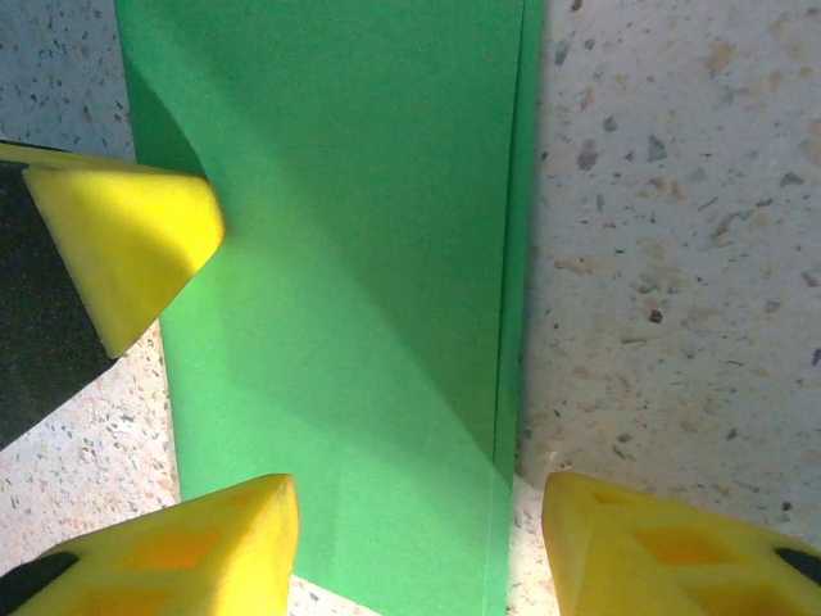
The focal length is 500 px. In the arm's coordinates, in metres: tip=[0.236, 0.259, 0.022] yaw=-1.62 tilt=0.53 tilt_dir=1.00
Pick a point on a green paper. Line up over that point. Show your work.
Green paper: at (343, 340)
Going straight down, the gripper lands at: (447, 468)
Gap right in the picture ≈ -0.024 m
Gap up in the picture ≈ 0.025 m
Picture right, in the arm's axes = (cos(yaw), sin(yaw)) = (cos(-1.62), sin(-1.62)) = (-0.049, -0.999)
Picture up, in the arm's axes = (-sin(yaw), cos(yaw)) = (0.999, -0.049)
Move = gap right × picture right + gap up × picture up = -0.024 × (-0.049, -0.999) + 0.025 × (0.999, -0.049) = (0.026, 0.023) m
Target = tip + move = (0.236, 0.259) + (0.026, 0.023) = (0.262, 0.282) m
Distance to move = √(0.026² + 0.023²) = 0.035 m
Lined up before moving (within 0.02 m)? 0.035 ≥ 0.02, so no
